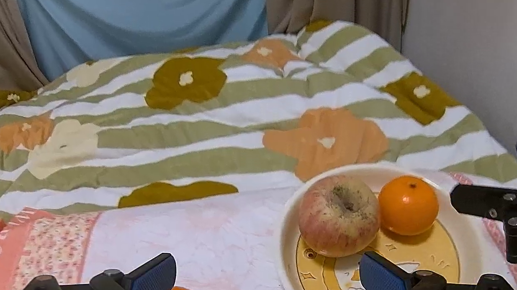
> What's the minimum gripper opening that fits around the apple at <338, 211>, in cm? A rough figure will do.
Just about 7 cm.
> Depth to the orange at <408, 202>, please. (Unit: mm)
It's roughly 266 mm from the lens.
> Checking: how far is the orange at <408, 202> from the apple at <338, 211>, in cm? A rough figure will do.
I'd say 8 cm.
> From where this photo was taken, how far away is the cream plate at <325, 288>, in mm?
Around 258 mm.
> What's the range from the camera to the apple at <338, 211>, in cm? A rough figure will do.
It's roughly 24 cm from the lens.
